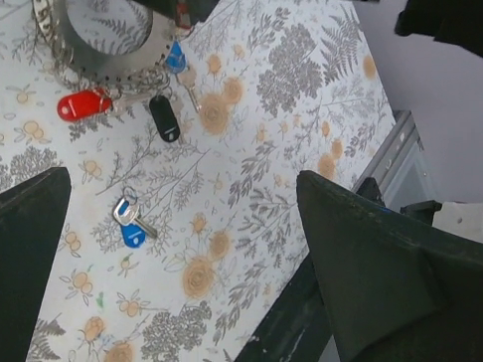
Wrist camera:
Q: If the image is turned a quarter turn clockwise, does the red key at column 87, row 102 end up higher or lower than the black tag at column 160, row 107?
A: higher
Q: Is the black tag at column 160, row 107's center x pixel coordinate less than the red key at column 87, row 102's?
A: no
